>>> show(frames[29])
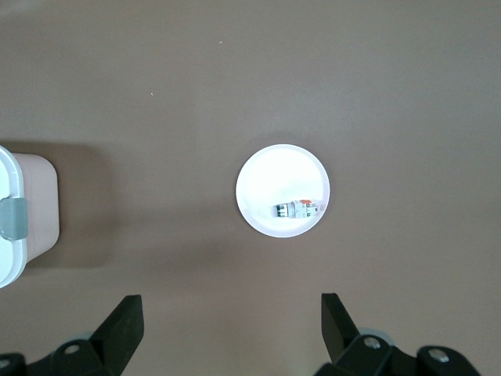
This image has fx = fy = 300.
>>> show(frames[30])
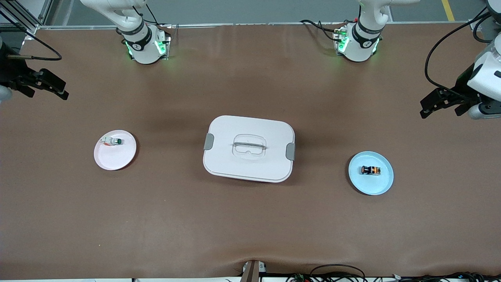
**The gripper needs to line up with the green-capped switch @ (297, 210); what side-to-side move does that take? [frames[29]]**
10.2cm right.

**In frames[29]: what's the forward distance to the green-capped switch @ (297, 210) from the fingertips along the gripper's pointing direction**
41.5cm.

